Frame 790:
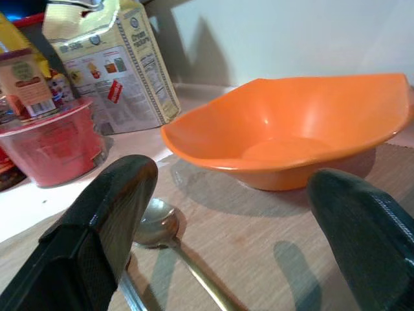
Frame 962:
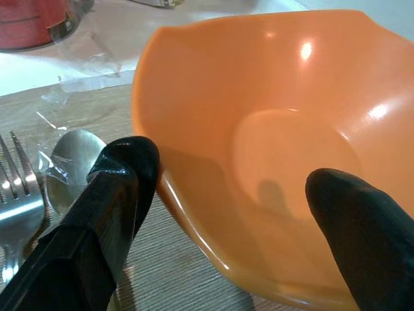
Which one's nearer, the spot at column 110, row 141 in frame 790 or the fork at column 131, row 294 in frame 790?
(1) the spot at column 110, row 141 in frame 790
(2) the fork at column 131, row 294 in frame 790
2
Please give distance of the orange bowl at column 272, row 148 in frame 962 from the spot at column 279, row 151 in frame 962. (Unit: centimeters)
0.5 centimeters
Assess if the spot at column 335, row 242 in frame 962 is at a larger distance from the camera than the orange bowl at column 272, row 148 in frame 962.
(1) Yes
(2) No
2
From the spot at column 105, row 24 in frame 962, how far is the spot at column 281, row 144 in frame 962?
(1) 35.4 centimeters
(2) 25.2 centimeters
2
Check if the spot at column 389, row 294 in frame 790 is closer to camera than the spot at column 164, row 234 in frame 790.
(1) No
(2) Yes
2
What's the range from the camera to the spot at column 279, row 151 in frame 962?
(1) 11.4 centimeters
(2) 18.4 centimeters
2
